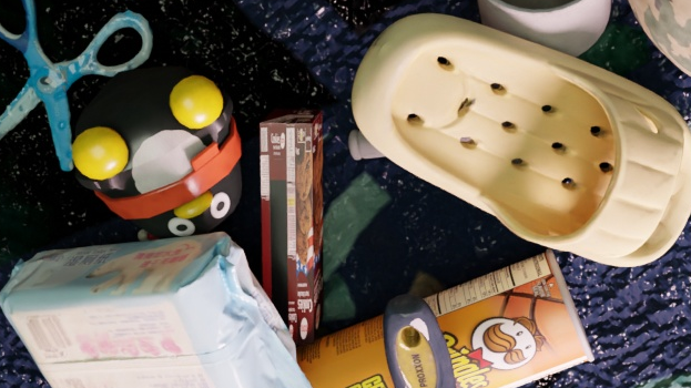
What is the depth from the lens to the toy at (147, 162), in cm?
62.3
